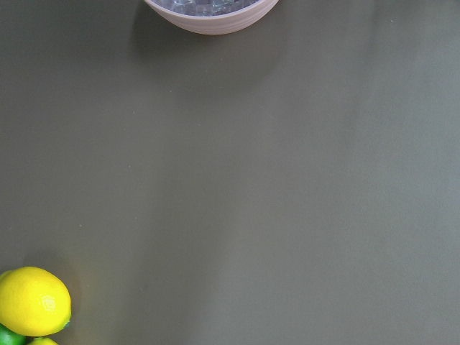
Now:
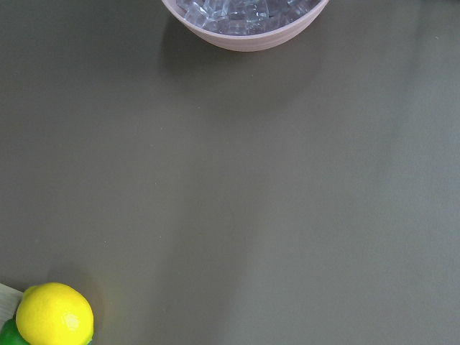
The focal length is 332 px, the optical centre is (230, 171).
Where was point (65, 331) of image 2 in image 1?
[42, 312]
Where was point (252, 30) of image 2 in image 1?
[218, 13]
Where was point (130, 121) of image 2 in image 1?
[102, 106]
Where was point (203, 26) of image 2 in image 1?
[171, 10]
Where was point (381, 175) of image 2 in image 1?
[344, 150]
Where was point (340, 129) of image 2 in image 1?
[305, 107]
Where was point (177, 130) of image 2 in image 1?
[150, 113]
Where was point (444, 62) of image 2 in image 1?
[399, 43]
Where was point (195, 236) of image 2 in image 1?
[170, 215]
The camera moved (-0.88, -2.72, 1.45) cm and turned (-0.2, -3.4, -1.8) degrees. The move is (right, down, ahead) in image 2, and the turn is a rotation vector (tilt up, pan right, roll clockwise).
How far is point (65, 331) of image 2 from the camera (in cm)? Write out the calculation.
Same point in image 1: (42, 312)
Lens distortion: small
Corrected for the turn = (42, 312) rotated by (0.2, 3.4, 1.8) degrees = (63, 301)
Parallax in y = 301 - 331 = -30 px
Pixels from centre = 301 - 171 = 130 px
Depth = (focal length · move down - pixels from centre · move ahead) / parallax = (332 · (-2.72) - 130 · 1.45) / (-30) = (-903.04 - 188.5) / (-30) = -1091.54 / (-30) = 36.4 cm
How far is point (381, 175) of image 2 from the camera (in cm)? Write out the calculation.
Same point in image 1: (344, 150)
Lens distortion: small
Corrected for the turn = (344, 150) rotated by (0.2, 3.4, 1.8) degrees = (367, 152)
Parallax in y = 152 - 175 = -23 px
Pixels from centre = 152 - 171 = -19 px
Depth = (focal length · move down - pixels from centre · move ahead) / parallax = (332 · (-2.72) - (-19) · 1.45) / (-23) = (-903.04 - (-27.55)) / (-23) = -875.49 / (-23) = 38.1 cm
